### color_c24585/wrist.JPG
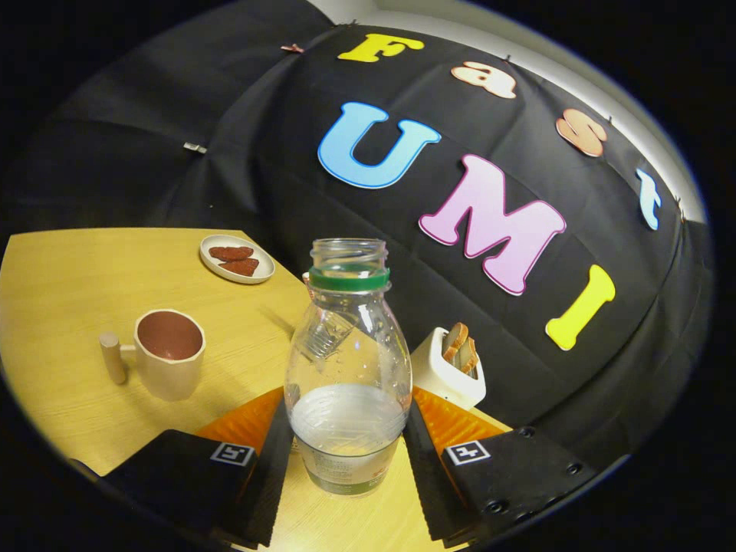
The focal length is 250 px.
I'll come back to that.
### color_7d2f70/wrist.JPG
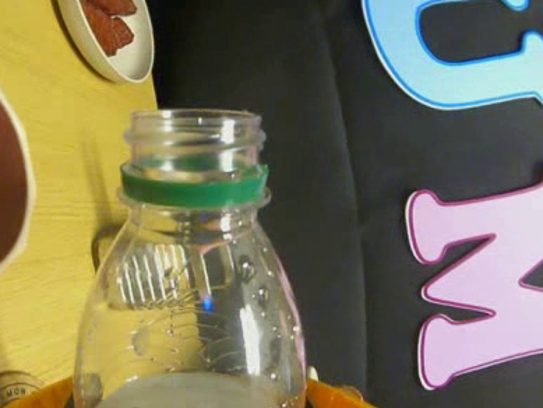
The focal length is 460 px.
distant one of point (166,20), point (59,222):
point (166,20)
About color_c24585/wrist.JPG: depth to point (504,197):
0.562 m
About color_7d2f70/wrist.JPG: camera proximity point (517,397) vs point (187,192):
point (187,192)
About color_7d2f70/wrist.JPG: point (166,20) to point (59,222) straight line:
0.463 m
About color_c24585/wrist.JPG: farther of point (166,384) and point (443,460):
point (166,384)
